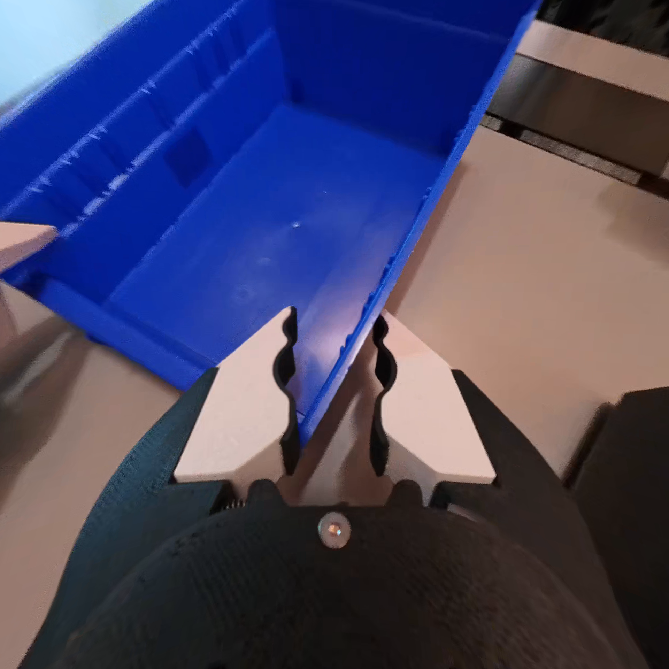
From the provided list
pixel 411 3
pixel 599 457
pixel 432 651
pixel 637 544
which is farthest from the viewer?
pixel 411 3

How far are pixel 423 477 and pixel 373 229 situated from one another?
0.671 feet

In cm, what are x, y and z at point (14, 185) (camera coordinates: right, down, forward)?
(-17.7, -8.2, 15.5)

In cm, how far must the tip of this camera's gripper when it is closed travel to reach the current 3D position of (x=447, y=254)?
12.4

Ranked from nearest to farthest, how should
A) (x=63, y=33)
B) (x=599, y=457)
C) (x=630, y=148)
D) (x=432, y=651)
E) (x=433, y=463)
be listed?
(x=432, y=651), (x=433, y=463), (x=599, y=457), (x=630, y=148), (x=63, y=33)

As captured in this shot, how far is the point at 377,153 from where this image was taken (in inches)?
10.07

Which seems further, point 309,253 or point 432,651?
point 309,253

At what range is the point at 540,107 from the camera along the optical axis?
26.8cm

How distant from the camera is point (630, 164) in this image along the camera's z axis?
9.48 inches

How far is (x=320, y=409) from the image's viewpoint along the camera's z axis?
106 millimetres

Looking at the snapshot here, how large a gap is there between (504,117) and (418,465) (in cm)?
34.1

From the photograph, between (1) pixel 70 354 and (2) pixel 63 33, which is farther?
(2) pixel 63 33

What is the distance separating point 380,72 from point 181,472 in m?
0.30

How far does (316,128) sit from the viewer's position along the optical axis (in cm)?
26.9

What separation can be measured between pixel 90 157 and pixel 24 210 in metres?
0.05

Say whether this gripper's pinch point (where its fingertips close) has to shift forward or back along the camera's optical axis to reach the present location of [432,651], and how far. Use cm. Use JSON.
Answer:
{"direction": "back", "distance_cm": 11.5}

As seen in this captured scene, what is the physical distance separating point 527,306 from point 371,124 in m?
0.21

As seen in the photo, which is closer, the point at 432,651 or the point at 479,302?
the point at 432,651

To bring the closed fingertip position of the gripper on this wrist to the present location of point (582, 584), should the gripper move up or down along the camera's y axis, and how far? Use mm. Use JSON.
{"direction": "down", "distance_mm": 56}

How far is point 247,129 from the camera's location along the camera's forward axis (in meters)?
0.26

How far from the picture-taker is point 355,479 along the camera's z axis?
0.571 feet

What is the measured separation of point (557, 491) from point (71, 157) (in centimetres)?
27.2

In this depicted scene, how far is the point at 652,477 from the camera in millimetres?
123

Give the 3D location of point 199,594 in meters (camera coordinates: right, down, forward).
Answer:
(-0.020, 0.039, 0.042)

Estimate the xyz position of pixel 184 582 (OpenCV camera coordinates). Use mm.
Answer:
(-23, 38, 43)

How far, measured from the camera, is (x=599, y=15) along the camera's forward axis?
120.6cm

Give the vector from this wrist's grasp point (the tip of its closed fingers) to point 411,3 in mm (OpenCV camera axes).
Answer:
(52, -208, 36)
